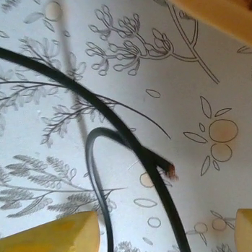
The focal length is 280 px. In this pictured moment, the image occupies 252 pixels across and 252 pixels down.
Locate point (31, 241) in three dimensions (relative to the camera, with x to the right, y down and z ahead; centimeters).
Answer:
(-2.4, 2.9, 7.6)

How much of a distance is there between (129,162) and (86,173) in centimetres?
2.3

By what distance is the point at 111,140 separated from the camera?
0.137 meters

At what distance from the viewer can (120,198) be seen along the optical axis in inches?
5.61

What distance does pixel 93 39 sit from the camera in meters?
0.128

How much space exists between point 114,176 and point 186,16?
0.266ft

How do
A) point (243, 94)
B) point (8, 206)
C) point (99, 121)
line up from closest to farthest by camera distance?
point (243, 94) → point (99, 121) → point (8, 206)

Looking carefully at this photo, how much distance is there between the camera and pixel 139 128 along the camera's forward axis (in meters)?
0.132

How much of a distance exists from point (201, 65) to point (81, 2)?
60 mm

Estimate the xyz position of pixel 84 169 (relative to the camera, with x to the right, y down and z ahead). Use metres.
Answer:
(-0.020, 0.022, 0.144)

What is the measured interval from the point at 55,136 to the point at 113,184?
0.037 m

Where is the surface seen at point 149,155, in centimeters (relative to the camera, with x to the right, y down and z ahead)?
(1.1, 1.4, 13.3)

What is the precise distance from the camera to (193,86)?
12.1cm

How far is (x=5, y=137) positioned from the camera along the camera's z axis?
152mm

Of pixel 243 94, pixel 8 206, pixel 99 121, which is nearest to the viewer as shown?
pixel 243 94

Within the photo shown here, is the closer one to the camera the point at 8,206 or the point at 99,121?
the point at 99,121

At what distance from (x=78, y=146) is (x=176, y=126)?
4.9 cm

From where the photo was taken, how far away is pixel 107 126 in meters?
0.136

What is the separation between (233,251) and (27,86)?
128mm

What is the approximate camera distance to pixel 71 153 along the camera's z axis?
0.473ft

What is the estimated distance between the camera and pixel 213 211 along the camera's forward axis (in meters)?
0.131

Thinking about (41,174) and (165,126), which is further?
(41,174)

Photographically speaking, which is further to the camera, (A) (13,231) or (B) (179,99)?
(A) (13,231)
